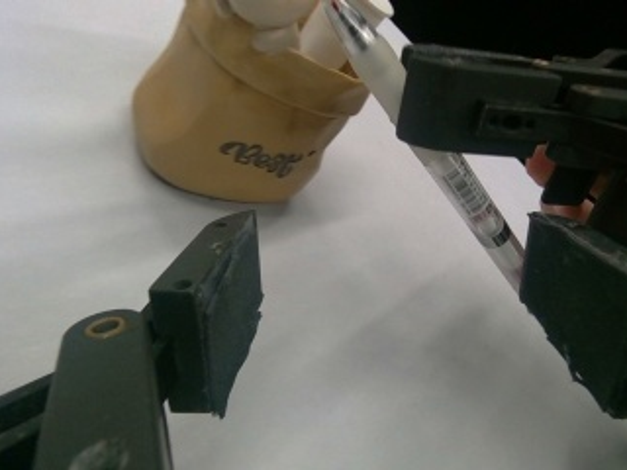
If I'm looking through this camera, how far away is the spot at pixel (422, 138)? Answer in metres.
approximately 0.113 metres

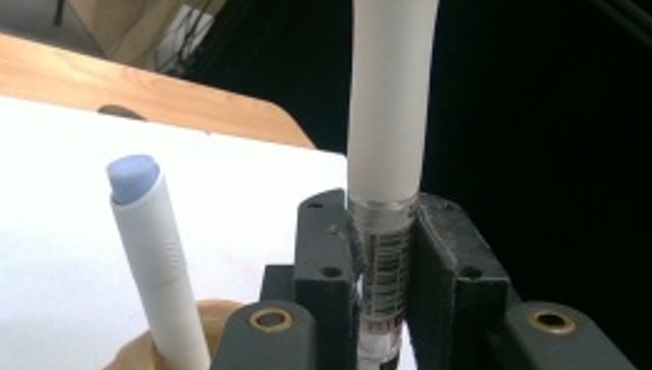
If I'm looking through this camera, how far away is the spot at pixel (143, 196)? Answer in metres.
approximately 0.115 metres

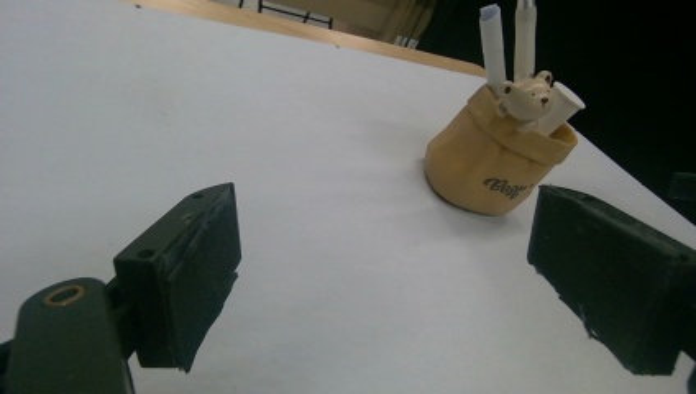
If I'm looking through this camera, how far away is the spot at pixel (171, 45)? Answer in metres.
approximately 0.275 metres

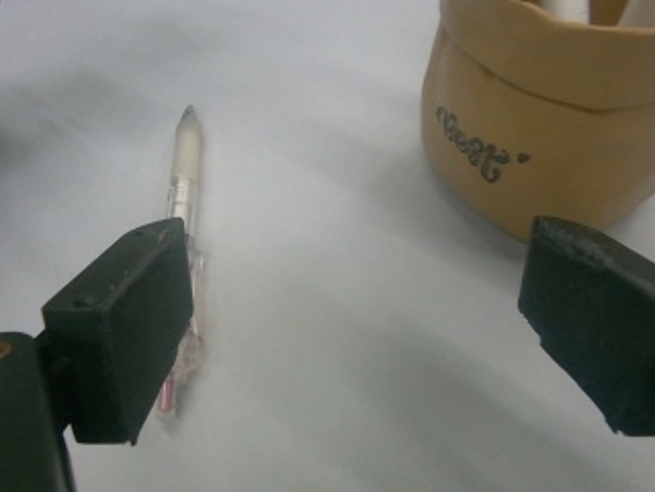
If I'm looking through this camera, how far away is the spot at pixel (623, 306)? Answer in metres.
approximately 0.072 metres

